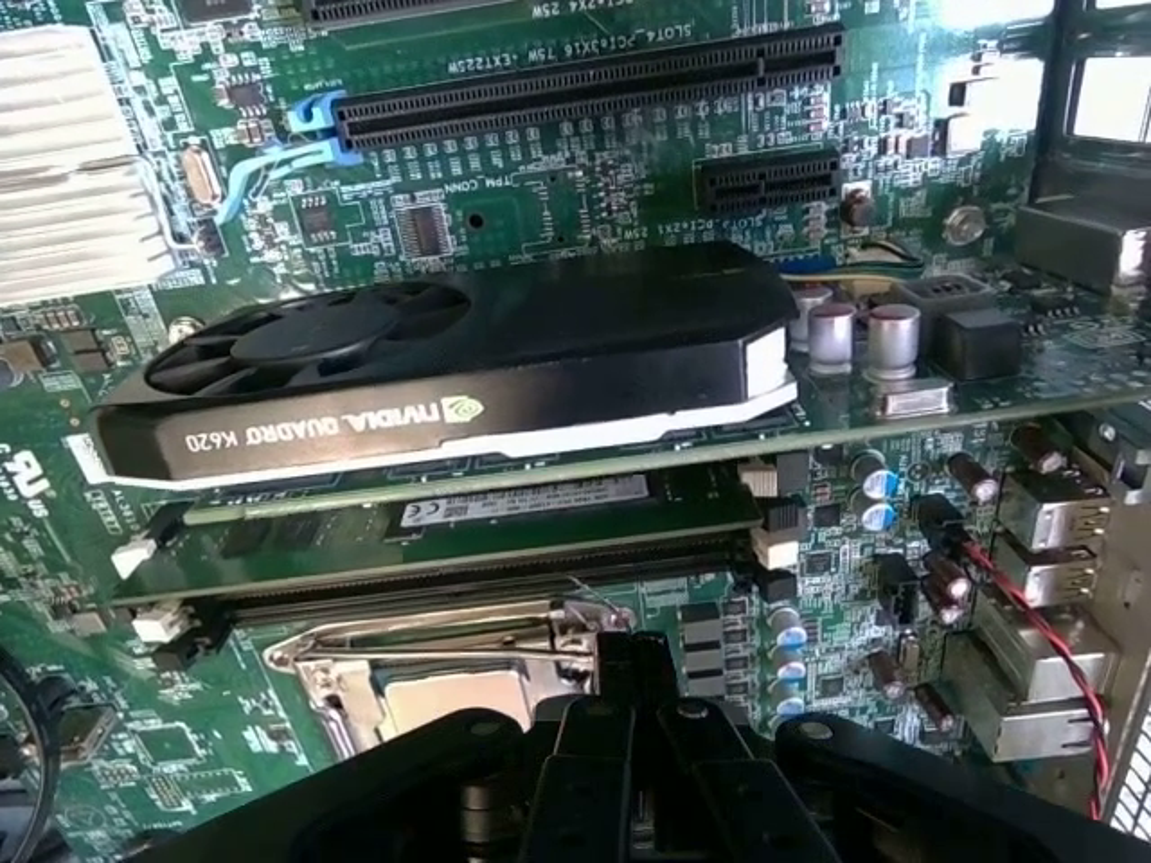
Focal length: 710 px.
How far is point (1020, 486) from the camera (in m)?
0.165
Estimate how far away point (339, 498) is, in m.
0.087
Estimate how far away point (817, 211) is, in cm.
14.3
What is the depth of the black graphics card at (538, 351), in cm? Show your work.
Actual size ≈ 8.6 cm
Edge pixels: (97, 405), (788, 322)
Size in the image = √((788 - 97)² + (405 - 322)²) = 696 px
Distance from the camera = focal length × actual size / size in the image = 710 × 8.6 / 696 = 8.8 cm
